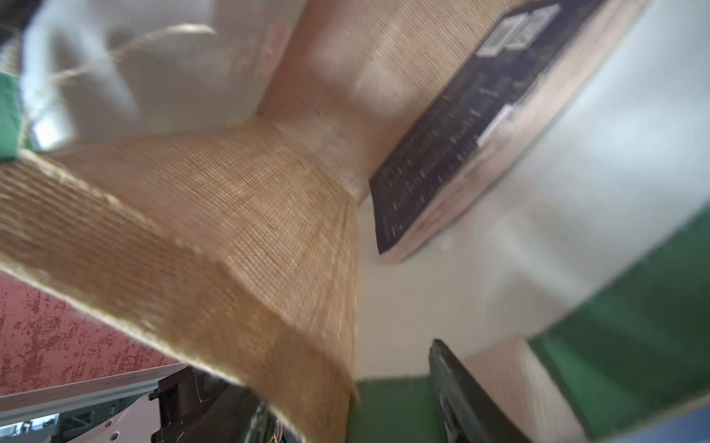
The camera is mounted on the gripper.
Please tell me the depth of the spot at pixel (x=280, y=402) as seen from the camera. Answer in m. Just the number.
0.085
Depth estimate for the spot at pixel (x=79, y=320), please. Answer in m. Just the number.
0.485
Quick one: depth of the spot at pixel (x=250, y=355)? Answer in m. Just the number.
0.085
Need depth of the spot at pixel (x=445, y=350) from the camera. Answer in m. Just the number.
0.087
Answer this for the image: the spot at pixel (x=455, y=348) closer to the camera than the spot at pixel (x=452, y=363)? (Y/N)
N
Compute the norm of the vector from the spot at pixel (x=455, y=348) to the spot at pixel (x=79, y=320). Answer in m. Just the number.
0.702
